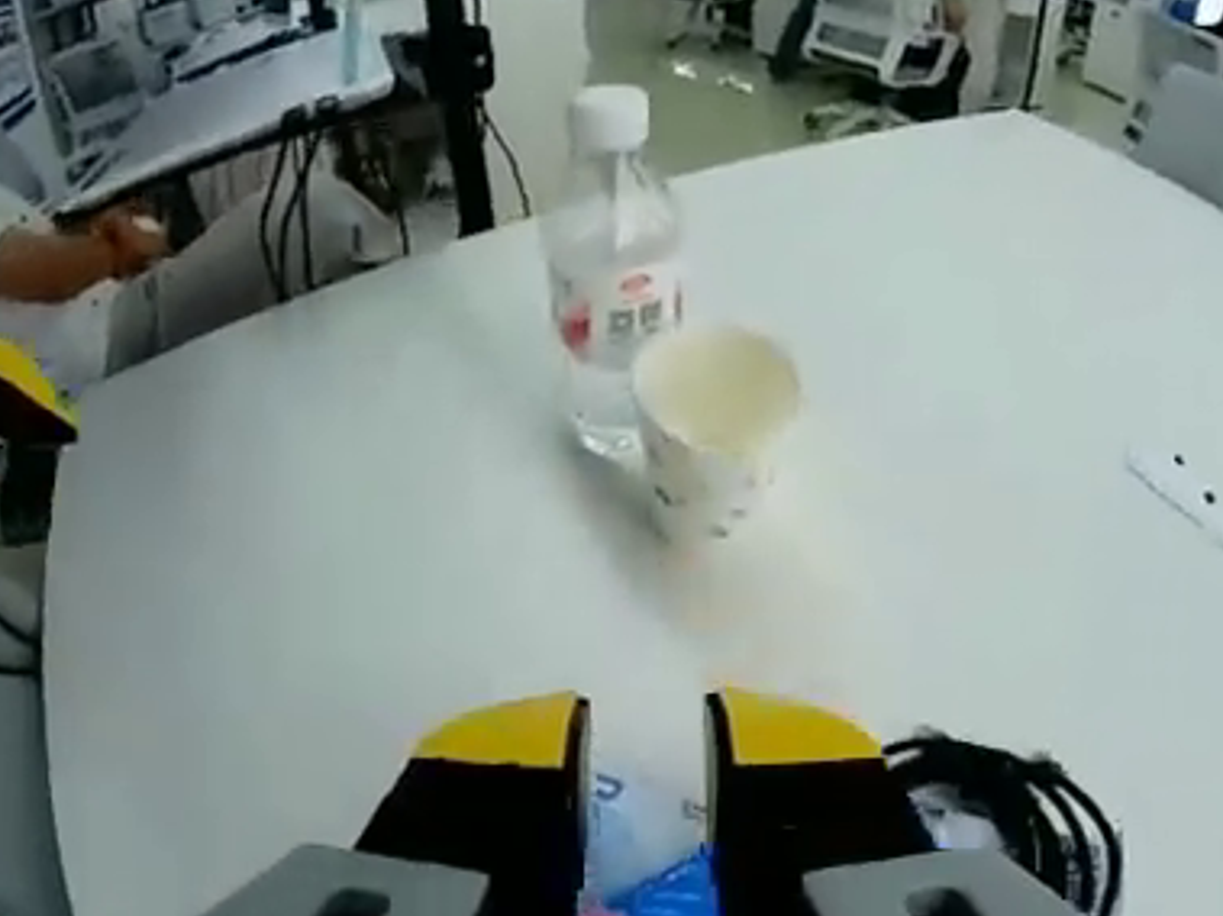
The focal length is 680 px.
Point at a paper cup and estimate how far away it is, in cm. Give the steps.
Pixel: (714, 391)
Endpoints: (716, 327), (716, 537)
Apparent size = 537 - 327 = 210 px
True size ≈ 8.7 cm
Depth = focal length * true size / apparent size = 680 * 8.7 / 210 = 28.2 cm
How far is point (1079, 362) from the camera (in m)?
0.386
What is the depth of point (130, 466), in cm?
34.1
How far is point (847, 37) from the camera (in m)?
2.486
